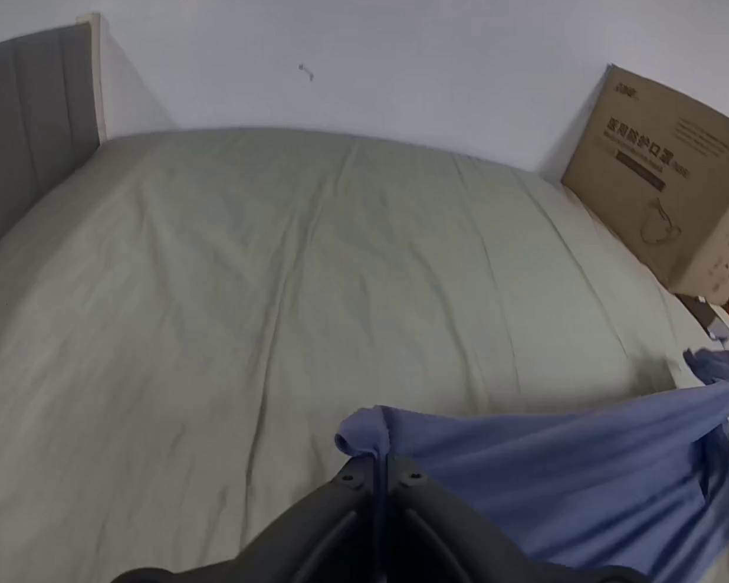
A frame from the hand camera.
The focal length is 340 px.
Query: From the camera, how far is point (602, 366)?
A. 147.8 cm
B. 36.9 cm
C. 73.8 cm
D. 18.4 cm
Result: B.
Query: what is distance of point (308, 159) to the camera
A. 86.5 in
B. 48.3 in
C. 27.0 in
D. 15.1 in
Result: C.
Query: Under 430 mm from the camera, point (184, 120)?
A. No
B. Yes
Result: A.
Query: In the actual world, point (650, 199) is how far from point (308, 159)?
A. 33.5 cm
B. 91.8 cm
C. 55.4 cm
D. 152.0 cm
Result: B.
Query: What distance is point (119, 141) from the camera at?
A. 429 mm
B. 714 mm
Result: B.
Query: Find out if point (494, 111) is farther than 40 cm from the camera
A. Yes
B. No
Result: A.
